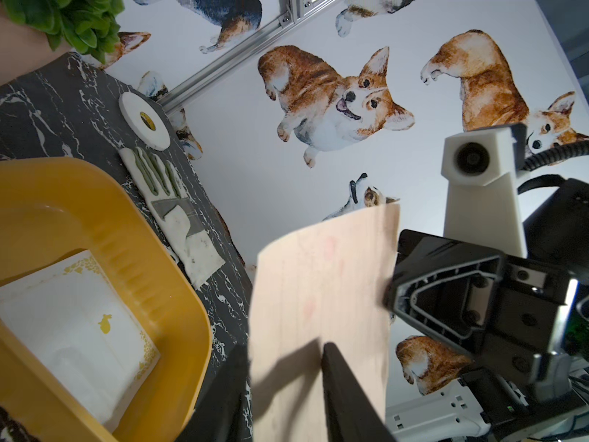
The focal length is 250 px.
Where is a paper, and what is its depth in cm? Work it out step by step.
Position in the image: (62, 309)
Edge pixels: (35, 272), (133, 396)
Apparent size = √((133 - 35)² + (396 - 272)²) = 158 px
Real size ≈ 13.6 cm
Distance = focal length × real size / apparent size = 250 × 13.6 / 158 = 21.5 cm
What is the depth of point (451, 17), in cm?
60.9
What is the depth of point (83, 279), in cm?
23.8
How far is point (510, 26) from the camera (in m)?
0.598
